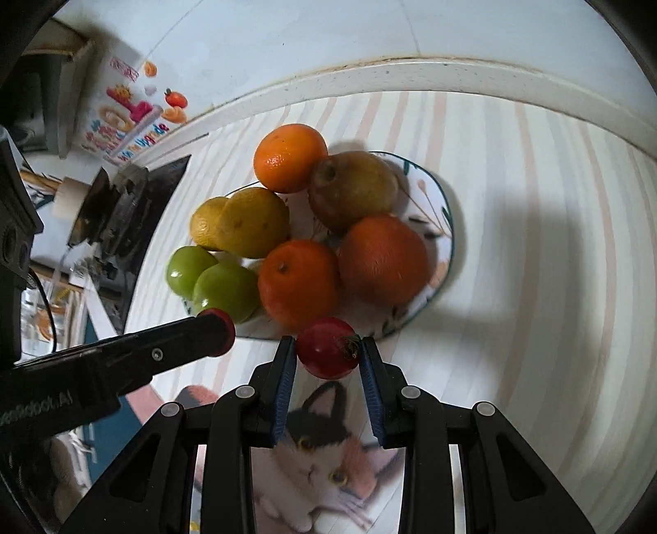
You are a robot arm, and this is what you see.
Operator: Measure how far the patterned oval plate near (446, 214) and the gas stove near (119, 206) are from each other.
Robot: 0.746 m or so.
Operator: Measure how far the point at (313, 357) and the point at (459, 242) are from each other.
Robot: 0.137 m or so.
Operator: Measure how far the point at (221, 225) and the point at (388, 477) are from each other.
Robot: 0.236 m or so.
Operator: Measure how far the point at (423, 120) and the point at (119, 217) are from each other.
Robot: 0.716 m or so.
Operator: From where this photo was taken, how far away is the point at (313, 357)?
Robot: About 0.112 m from the camera.
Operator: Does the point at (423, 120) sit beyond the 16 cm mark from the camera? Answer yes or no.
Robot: Yes
